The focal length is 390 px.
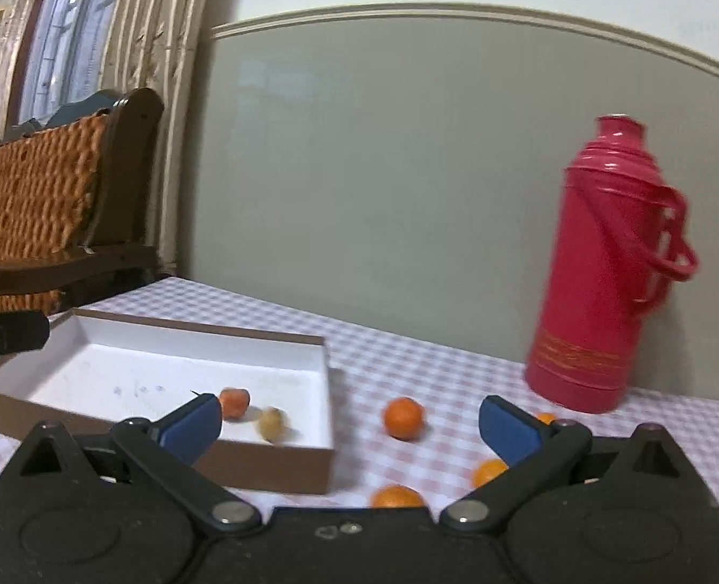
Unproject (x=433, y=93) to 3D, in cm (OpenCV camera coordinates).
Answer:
(11.9, -31.8, 57.5)

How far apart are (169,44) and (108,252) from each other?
470 mm

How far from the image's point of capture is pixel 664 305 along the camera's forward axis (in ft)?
1.61

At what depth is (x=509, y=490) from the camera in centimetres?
6.2

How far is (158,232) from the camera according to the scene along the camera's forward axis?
0.77 meters

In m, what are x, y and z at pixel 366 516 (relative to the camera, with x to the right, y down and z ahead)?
(0.001, 0.035, 0.056)

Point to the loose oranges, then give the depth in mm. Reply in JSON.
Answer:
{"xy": [403, 418], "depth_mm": 346}

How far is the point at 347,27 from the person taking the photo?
60.3 centimetres

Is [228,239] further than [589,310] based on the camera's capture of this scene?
Yes

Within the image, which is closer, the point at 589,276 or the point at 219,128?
the point at 589,276

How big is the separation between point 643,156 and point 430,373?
0.39 metres

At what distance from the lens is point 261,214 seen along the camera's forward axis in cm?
73.0

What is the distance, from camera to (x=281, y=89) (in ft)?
2.20

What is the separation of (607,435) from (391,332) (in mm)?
391

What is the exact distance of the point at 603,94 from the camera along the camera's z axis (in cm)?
47.3

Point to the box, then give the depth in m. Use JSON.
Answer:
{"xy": [276, 468], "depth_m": 0.256}

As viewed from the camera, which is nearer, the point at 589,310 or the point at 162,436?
the point at 162,436

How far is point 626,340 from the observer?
0.40m

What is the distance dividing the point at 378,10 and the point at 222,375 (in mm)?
639
